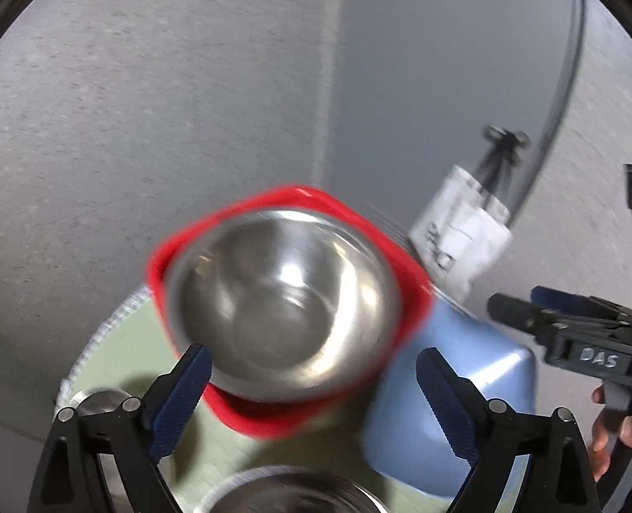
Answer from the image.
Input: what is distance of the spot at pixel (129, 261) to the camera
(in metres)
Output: 0.67 m
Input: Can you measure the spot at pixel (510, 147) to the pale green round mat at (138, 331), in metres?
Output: 0.91 m
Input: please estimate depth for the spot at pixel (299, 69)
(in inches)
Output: 29 in
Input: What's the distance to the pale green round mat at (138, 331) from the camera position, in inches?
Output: 10 in
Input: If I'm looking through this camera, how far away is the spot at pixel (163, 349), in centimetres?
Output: 26 cm
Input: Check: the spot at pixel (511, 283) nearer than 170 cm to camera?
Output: yes
